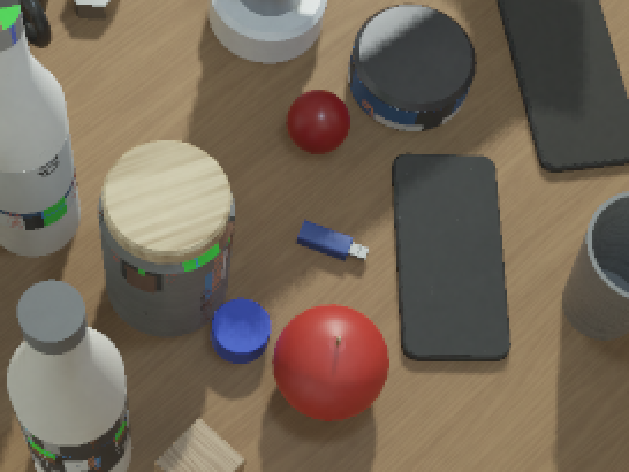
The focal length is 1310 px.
Q1. Checking: how far is the cylinder at (240, 330) from my camera right now in centimetres? No need to be exact. Format: JSON
A1. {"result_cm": 81}

Q2. If you measured from the camera, how much farther would the point at (236, 358) be than the point at (74, 463) in centimetres? No need to be exact. Format: JSON
A2. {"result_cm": 11}

Q3. please estimate depth for the plug at (330, 242)
(Unit: centimetres) No need to be exact. Format: JSON
A3. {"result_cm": 86}

